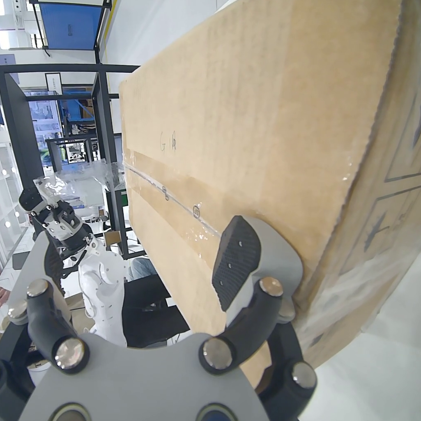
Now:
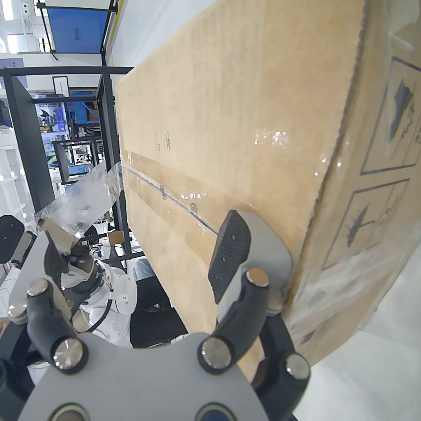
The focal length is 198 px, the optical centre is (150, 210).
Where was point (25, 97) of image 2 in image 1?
[18, 95]
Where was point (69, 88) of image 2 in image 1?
[62, 84]
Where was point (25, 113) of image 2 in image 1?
[18, 111]
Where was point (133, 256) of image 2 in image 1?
[131, 256]
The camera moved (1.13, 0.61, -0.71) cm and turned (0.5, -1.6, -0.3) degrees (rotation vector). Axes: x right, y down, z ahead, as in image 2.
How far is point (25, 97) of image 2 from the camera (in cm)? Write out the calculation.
Match in image 1: (18, 95)
Lens distortion: too large to triangulate
Depth by eye ≈ 87.8 cm
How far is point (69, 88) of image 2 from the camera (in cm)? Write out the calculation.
Match in image 1: (62, 84)
Lens distortion: too large to triangulate
Depth by eye ≈ 380.6 cm
